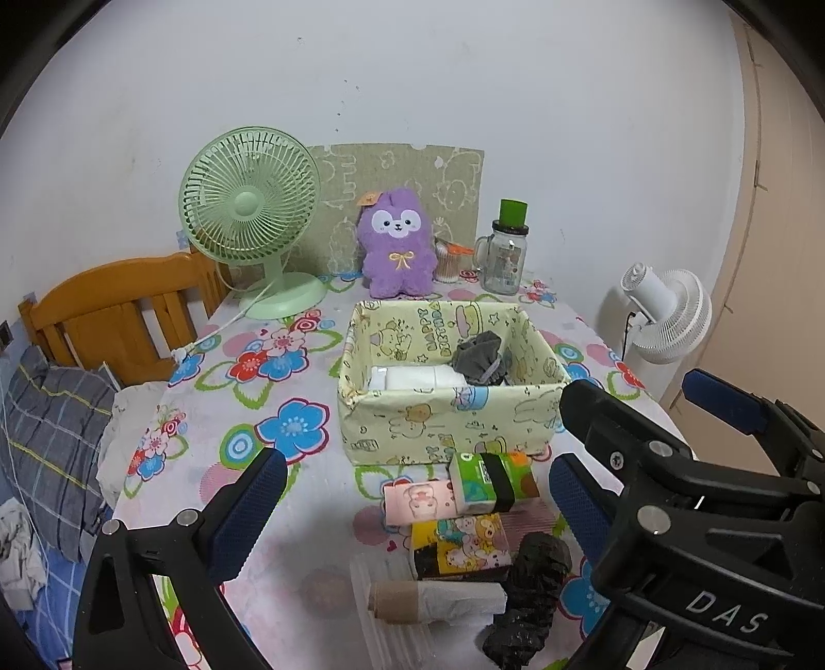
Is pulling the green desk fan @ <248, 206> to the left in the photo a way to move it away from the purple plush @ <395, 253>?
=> Yes.
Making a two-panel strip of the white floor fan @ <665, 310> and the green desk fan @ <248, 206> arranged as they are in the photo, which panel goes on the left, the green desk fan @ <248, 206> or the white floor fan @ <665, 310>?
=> The green desk fan.
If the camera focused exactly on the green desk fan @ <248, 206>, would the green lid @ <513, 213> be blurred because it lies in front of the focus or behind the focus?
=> Behind the focus.
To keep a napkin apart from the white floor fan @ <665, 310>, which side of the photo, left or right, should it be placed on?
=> Left.
